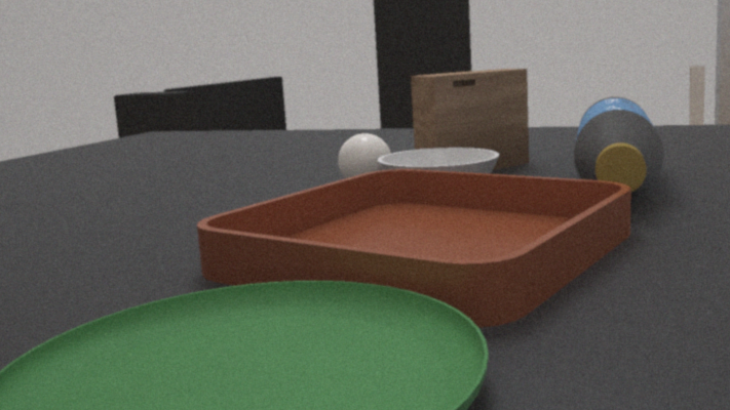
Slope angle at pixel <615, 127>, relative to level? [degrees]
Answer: Around 25 deg.
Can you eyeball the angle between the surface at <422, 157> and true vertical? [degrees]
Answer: Around 25 deg.
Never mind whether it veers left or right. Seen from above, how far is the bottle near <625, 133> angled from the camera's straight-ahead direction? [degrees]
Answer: Around 18 deg.
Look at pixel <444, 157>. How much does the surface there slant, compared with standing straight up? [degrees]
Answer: Around 26 deg.
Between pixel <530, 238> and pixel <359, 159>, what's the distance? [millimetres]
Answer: Around 203 mm.
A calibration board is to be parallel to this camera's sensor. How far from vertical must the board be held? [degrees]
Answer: Around 12 deg.
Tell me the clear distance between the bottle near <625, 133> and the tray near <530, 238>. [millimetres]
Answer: Around 14 mm.
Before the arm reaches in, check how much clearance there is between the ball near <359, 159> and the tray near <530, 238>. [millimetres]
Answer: Around 61 mm.
